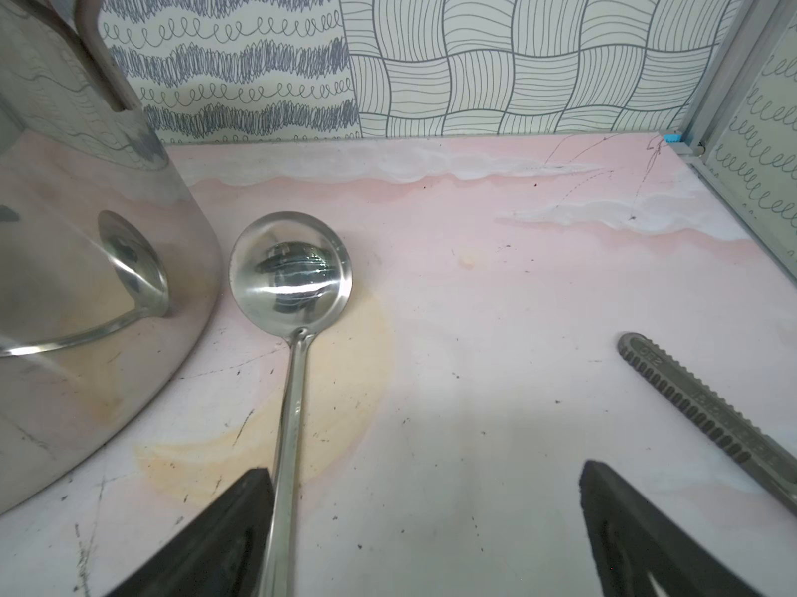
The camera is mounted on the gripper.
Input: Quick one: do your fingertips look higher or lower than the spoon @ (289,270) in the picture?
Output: Lower
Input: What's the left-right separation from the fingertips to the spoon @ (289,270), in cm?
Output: 7.9 cm to the left
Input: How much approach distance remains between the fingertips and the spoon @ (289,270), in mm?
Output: Approx. 117 mm
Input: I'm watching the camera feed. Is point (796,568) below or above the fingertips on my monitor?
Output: Below
